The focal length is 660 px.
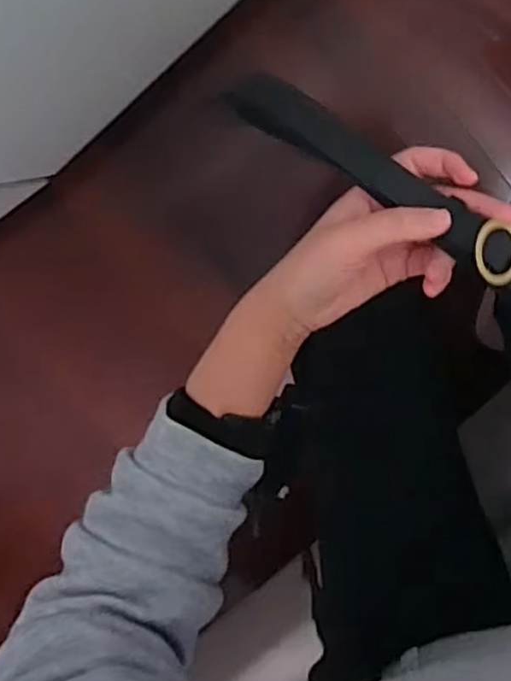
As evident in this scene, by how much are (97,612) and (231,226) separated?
0.942m

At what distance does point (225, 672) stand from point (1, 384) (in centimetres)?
69.5

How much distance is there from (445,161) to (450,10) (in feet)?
2.274

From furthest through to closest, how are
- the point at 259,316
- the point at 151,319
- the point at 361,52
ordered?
the point at 151,319 → the point at 361,52 → the point at 259,316

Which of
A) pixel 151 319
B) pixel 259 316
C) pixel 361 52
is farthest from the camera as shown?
pixel 151 319

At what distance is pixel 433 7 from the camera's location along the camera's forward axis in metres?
0.927

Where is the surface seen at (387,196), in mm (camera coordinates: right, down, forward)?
(83, -93, 403)

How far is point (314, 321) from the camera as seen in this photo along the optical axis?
42.9cm

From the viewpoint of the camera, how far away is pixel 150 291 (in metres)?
1.345

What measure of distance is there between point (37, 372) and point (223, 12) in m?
0.802

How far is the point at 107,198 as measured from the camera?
115.9cm

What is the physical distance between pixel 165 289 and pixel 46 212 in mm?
285

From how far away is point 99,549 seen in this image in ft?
1.405

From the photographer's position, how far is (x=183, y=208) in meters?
1.228

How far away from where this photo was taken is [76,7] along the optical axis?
76.1 cm

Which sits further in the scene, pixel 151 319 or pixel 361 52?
pixel 151 319

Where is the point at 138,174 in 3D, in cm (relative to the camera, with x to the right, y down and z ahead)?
(-19.2, -29.4, 115.1)

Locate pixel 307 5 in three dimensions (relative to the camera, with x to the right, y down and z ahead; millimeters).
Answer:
(76, -547, 986)

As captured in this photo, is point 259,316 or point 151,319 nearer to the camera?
point 259,316

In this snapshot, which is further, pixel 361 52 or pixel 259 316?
pixel 361 52

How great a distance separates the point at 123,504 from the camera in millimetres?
431

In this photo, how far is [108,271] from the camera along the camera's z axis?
50.94 inches

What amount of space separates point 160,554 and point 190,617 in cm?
4.1
